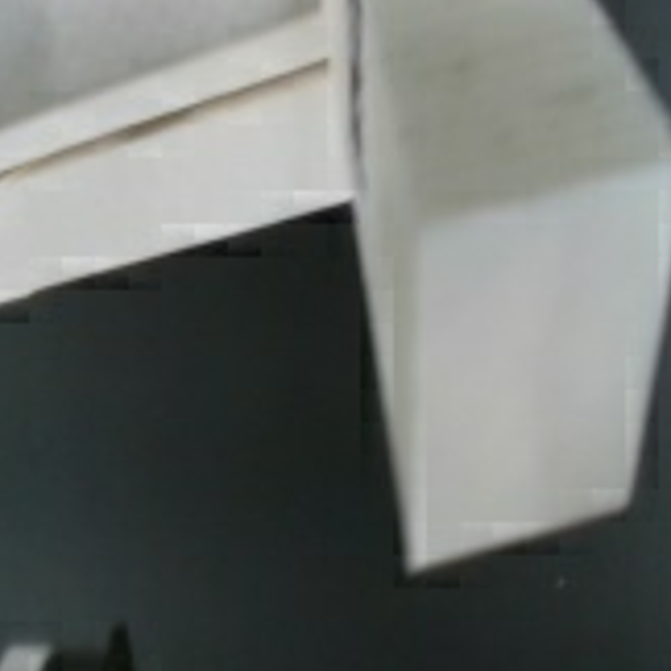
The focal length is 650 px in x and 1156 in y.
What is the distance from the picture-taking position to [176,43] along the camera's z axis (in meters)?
0.22

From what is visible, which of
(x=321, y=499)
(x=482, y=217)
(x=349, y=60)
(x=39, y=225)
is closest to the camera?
(x=482, y=217)

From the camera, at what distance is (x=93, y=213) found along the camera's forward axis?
0.682 feet

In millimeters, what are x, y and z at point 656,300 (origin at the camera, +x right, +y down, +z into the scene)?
(38, -2, 75)

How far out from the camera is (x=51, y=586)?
0.28m

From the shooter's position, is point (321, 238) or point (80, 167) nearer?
point (80, 167)

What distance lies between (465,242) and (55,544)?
252 millimetres

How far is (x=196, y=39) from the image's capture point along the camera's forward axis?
0.21 m

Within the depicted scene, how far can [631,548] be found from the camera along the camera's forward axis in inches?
8.93

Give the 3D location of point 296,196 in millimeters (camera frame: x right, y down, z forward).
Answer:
(-11, -23, 193)

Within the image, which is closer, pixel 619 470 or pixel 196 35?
pixel 619 470

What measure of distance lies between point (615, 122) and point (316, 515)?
0.19 meters

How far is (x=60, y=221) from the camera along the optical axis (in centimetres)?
21.1

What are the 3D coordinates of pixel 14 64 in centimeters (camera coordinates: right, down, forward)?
(-10.9, -5.2, 23.1)

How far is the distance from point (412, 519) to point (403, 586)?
0.557ft

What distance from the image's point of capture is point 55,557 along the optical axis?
28.0 centimetres

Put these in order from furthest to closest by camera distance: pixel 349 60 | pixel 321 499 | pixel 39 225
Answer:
pixel 321 499 > pixel 39 225 > pixel 349 60

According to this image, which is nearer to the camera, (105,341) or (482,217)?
(482,217)

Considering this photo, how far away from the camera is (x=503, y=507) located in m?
0.08

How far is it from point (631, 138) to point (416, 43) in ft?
0.10

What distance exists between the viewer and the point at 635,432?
3.26 inches

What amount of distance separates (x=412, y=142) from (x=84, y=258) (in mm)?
161

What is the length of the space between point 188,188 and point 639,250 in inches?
5.92
